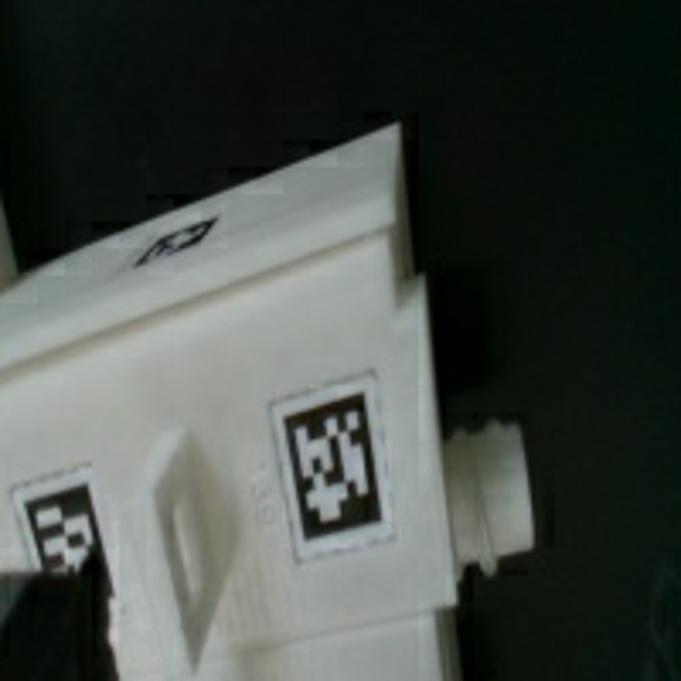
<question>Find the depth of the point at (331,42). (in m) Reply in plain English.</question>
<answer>About 0.162 metres from the camera.</answer>
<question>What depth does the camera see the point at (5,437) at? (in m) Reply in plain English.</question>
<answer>About 0.138 metres from the camera.</answer>
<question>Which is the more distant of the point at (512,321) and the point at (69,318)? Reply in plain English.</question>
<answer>The point at (512,321) is further.</answer>
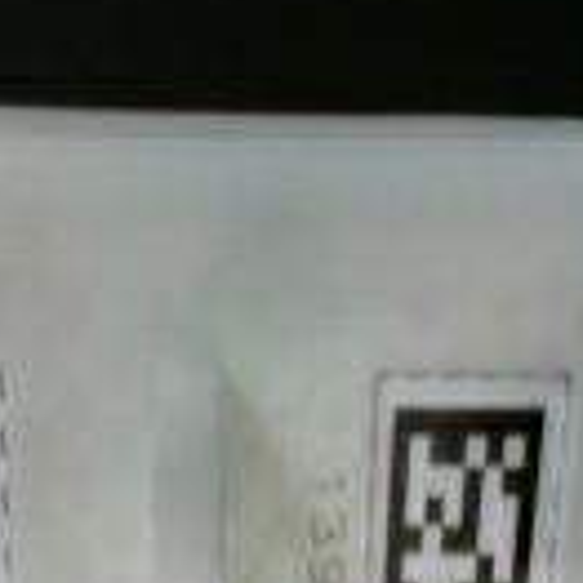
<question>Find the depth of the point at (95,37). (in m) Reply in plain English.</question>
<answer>About 0.092 metres from the camera.</answer>
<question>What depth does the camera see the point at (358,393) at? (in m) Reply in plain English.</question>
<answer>About 0.093 metres from the camera.</answer>
